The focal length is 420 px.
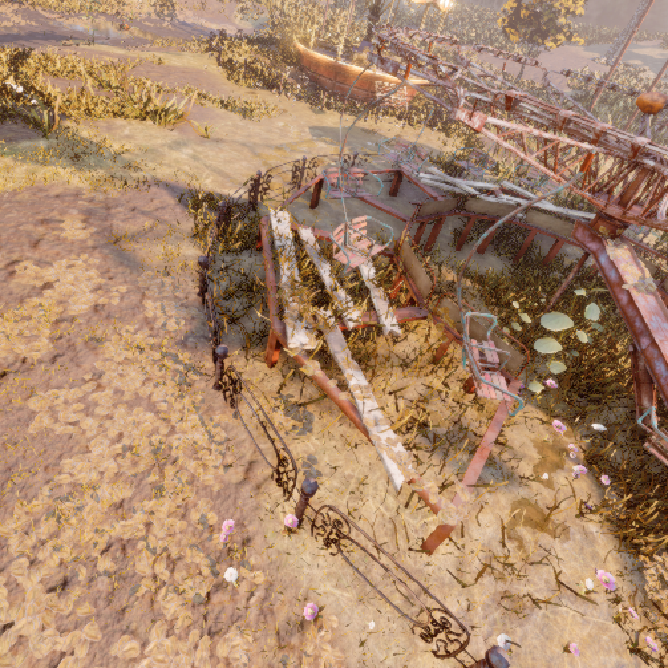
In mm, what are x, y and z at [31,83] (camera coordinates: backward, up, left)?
(-11810, 7299, 8799)

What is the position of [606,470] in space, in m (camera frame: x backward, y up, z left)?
(-6.34, -1.96, -3.92)

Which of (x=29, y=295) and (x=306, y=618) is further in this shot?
(x=29, y=295)

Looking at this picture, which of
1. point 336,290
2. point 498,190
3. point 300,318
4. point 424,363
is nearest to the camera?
point 300,318

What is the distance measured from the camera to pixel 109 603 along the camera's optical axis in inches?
143

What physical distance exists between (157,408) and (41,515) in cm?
152

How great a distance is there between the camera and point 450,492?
5355 millimetres

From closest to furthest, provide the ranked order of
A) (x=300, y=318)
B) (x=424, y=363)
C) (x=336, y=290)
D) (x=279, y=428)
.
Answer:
(x=279, y=428) < (x=300, y=318) < (x=336, y=290) < (x=424, y=363)

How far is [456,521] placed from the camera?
14.1 feet

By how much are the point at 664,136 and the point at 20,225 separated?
111 feet

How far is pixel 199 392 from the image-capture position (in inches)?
211

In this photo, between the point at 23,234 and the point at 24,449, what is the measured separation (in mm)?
4354

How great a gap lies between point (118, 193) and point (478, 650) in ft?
31.8

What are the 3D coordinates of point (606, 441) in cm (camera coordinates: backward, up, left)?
(-639, -156, -396)

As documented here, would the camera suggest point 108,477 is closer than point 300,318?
Yes

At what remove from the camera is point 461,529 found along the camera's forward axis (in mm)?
4854

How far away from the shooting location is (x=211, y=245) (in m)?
7.60

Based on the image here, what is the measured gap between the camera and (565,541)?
5.28 metres

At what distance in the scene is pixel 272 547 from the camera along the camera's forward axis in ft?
14.1

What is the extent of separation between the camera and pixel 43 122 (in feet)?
34.6

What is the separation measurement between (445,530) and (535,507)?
1.86 metres

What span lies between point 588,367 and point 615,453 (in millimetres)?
1720

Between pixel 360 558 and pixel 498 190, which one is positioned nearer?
pixel 360 558
